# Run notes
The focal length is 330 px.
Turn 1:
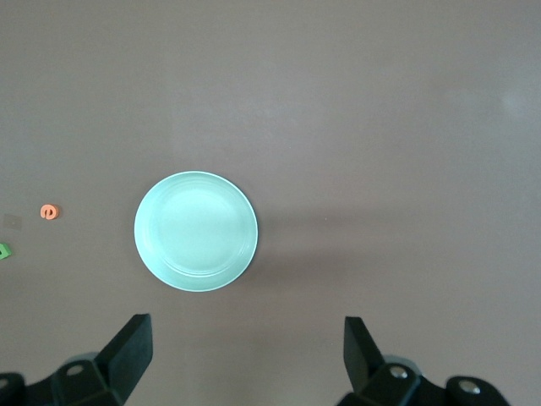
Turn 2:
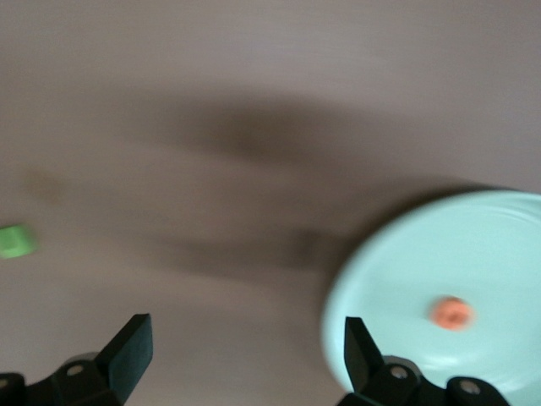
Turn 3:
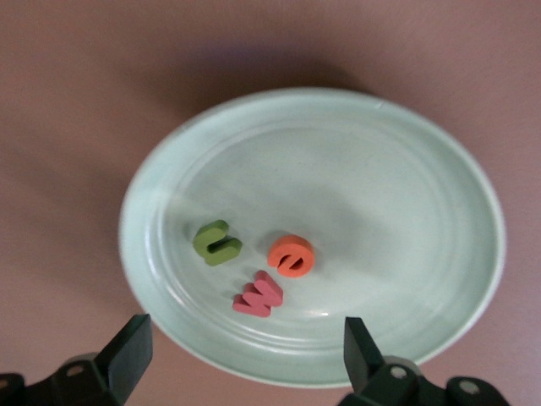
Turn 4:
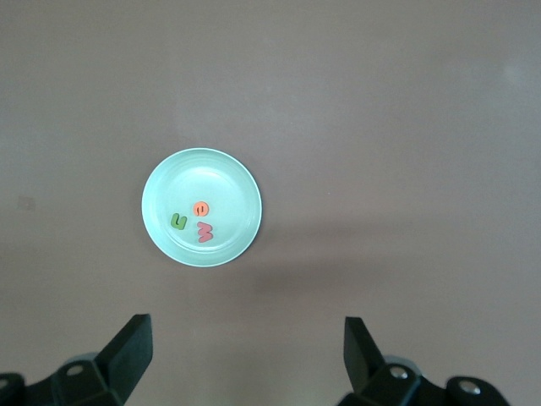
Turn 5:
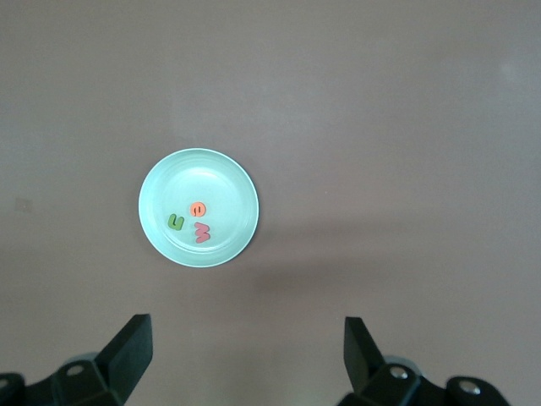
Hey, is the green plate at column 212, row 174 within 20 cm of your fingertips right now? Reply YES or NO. NO
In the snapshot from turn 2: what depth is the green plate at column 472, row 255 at 22.4 cm
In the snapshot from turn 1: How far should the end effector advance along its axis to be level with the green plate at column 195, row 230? 38.3 cm
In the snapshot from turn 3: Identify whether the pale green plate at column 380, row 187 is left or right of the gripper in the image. right
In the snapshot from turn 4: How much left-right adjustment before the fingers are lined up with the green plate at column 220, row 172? 7.4 cm left
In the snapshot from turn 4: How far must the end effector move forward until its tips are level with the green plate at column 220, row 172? 39.8 cm
